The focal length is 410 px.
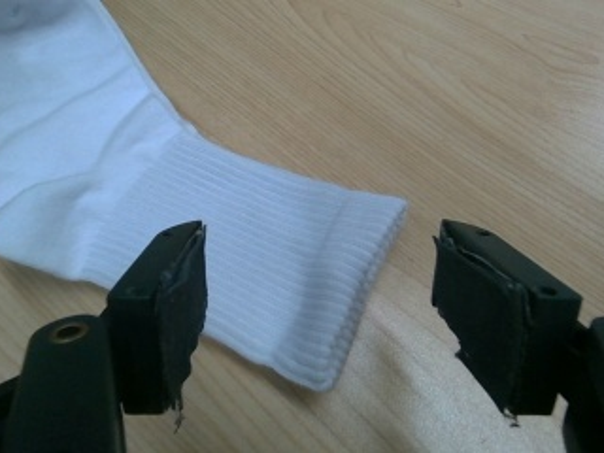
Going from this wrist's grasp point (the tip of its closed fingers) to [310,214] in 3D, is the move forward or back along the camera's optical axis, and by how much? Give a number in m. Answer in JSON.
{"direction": "forward", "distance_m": 0.044}

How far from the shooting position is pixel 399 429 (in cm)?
13.2

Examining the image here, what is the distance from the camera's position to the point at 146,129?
181 mm

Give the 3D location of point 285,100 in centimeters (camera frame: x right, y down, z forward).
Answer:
(-0.8, -6.1, 20.0)

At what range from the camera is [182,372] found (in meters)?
0.077

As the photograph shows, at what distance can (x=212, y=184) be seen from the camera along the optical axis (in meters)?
0.167

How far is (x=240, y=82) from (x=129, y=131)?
2.42 inches

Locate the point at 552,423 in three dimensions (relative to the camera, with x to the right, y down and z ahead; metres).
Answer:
(0.078, 0.061, 0.130)

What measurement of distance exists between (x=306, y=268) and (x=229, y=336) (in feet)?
0.114

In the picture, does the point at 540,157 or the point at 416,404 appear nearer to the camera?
the point at 416,404

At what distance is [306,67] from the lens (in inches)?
8.27

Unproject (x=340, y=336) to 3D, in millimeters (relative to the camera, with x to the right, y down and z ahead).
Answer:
(12, 34, 126)

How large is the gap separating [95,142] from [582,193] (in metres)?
0.207

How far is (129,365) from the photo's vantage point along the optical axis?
6.8 centimetres

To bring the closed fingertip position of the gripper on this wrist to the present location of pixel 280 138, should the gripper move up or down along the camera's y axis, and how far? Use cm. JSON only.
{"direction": "up", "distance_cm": 4.7}

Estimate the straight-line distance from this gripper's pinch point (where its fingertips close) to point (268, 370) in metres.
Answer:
0.055

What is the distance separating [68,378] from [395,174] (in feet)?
0.486

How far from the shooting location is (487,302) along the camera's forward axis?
0.080m

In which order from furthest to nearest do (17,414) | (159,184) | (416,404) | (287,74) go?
1. (287,74)
2. (159,184)
3. (416,404)
4. (17,414)

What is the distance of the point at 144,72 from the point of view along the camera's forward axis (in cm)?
20.5

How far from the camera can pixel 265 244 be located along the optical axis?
6.04 inches

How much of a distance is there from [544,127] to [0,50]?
10.98 inches

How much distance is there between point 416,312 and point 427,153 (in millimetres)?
72

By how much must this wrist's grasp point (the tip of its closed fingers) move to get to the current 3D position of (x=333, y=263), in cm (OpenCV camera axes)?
(0.6, 0.6, 2.6)

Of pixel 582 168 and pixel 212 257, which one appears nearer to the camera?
pixel 212 257

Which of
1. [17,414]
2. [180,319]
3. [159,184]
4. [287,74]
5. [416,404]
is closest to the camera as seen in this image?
[17,414]
